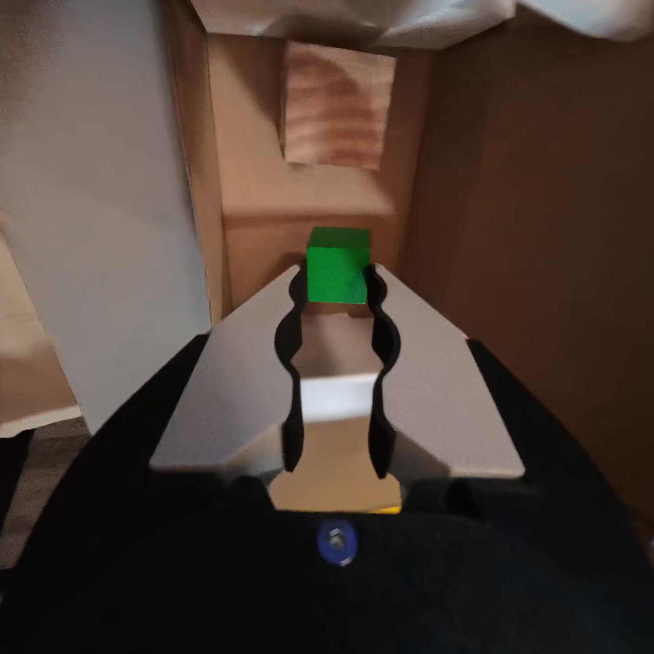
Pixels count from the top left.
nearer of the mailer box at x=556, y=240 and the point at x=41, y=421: The mailer box at x=556, y=240
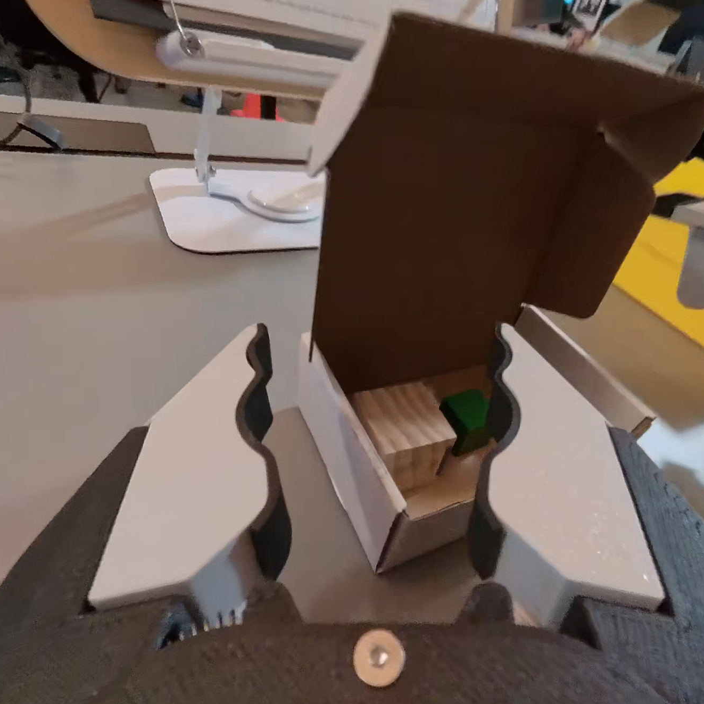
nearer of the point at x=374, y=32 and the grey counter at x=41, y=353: The grey counter at x=41, y=353
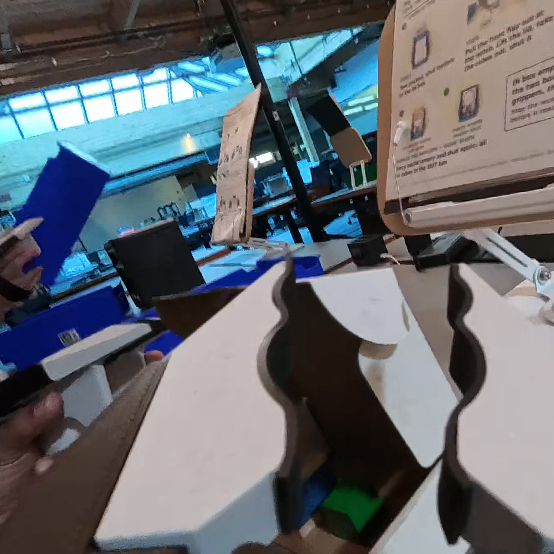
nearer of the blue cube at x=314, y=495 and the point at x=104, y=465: The point at x=104, y=465
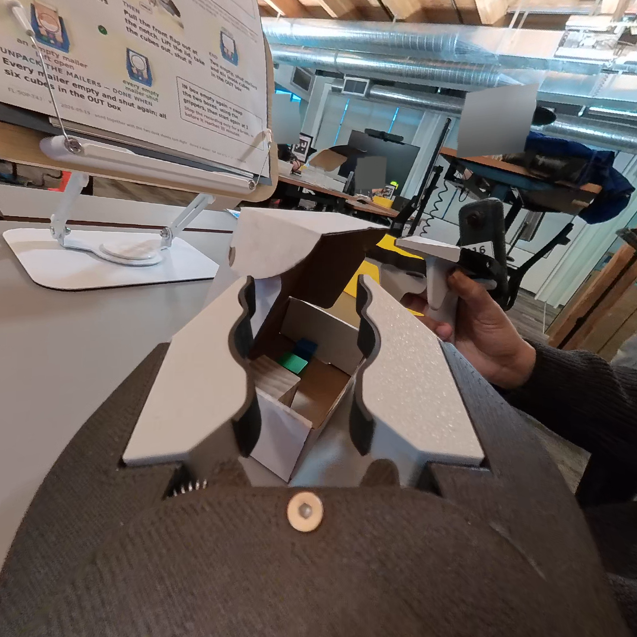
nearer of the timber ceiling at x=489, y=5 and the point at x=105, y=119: The point at x=105, y=119
